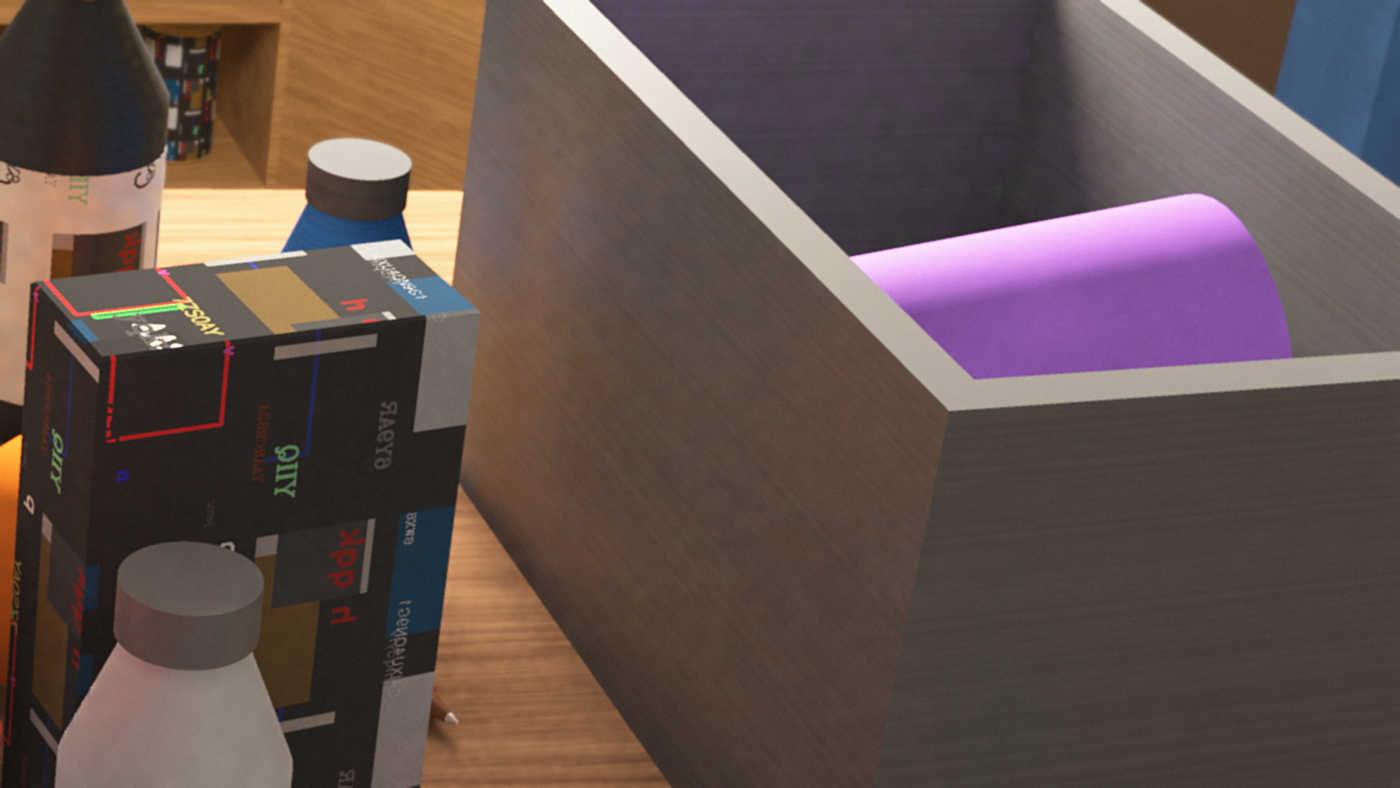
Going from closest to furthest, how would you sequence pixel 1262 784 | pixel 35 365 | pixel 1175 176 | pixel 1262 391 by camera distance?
pixel 35 365 → pixel 1262 391 → pixel 1262 784 → pixel 1175 176

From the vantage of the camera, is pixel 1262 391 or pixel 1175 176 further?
pixel 1175 176

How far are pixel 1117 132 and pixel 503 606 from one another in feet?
0.794

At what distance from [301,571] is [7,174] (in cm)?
29.1

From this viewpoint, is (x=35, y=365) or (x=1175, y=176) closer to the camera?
(x=35, y=365)

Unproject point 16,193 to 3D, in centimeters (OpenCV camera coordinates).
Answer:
(-20.5, -6.0, 96.7)

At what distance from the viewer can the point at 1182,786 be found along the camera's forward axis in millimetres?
820

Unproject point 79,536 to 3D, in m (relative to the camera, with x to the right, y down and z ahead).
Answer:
(-0.133, 0.031, 0.690)

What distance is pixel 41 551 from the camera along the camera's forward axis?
711mm

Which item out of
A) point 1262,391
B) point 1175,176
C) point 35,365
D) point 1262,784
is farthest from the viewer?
point 1175,176

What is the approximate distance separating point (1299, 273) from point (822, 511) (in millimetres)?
202

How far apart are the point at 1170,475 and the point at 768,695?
0.411ft

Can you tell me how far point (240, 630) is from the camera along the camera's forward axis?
65.9 cm

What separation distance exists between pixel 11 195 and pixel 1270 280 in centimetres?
37.9

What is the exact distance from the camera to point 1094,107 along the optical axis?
101.6 cm

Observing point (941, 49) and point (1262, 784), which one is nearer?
point (1262, 784)

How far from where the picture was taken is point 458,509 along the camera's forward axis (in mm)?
1009

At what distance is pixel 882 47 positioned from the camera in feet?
3.367

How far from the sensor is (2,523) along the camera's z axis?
842 millimetres

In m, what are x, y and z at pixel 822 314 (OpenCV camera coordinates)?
(0.030, -0.019, 0.786)

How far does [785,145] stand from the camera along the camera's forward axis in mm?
1029

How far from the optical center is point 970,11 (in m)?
1.033

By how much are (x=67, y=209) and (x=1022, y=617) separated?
35.0 cm
